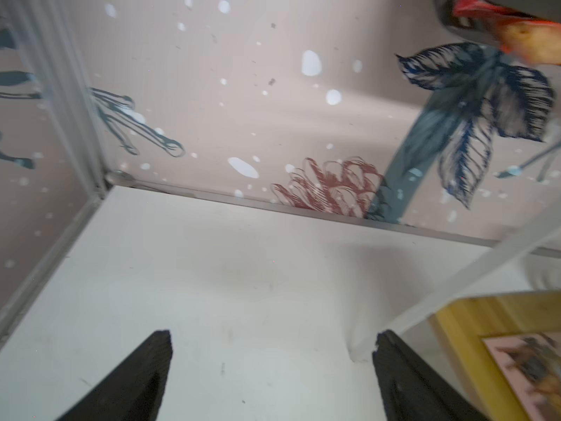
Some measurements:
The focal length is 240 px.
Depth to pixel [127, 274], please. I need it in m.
Its depth is about 0.329 meters.
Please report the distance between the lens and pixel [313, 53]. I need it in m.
About 0.336 meters from the camera.
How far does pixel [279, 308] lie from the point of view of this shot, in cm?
34.6 centimeters, roughly.
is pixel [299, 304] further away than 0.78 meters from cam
No
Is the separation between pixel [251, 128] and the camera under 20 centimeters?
No
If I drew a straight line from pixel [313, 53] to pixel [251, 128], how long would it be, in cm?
Straight line: 14.5 centimeters.
